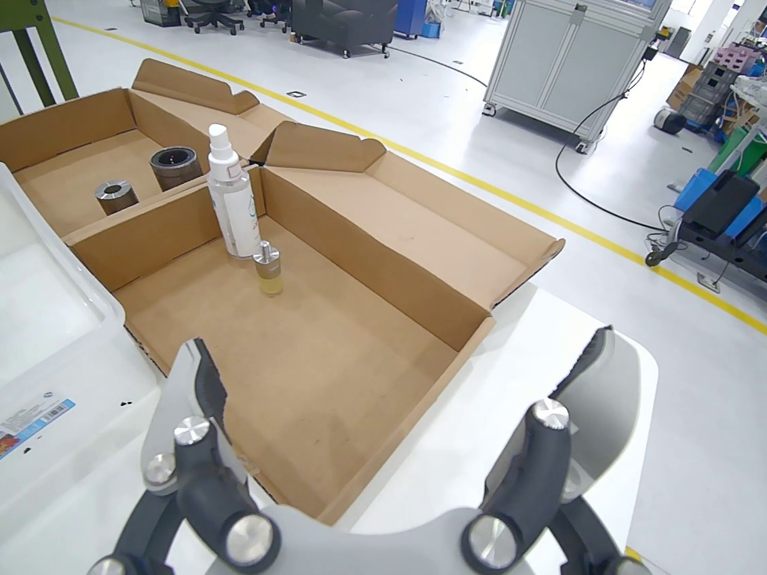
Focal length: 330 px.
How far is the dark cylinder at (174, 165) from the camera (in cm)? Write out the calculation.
True size ≈ 5.1 cm
Edge pixels: (154, 174), (196, 156)
Size in the image = √((196 − 154)² + (174 − 156)²) = 46 px
Depth = focal length × true size ÷ size in the image = 330 × 5.1 ÷ 46 = 36.6 cm
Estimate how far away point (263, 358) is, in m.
0.308
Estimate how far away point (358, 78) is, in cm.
279.7
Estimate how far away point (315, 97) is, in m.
2.346
